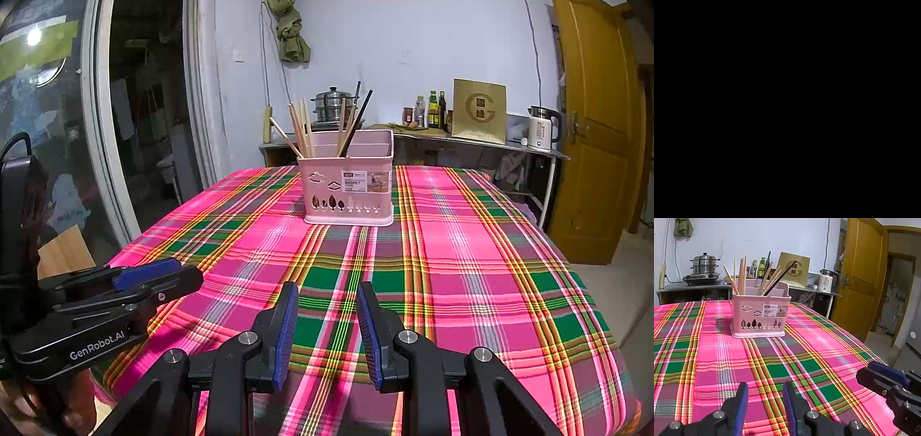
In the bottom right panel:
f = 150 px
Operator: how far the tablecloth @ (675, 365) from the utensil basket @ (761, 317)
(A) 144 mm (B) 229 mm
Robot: B
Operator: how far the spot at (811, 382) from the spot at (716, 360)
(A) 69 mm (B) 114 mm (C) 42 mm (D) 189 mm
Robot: D
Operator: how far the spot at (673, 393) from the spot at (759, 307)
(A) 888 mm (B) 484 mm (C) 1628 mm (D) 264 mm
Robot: D
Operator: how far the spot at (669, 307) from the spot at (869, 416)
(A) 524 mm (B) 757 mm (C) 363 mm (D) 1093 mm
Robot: B
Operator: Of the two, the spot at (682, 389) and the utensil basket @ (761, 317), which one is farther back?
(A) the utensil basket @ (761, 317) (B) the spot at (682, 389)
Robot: A
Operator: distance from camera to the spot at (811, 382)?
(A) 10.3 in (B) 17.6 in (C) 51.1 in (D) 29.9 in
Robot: A
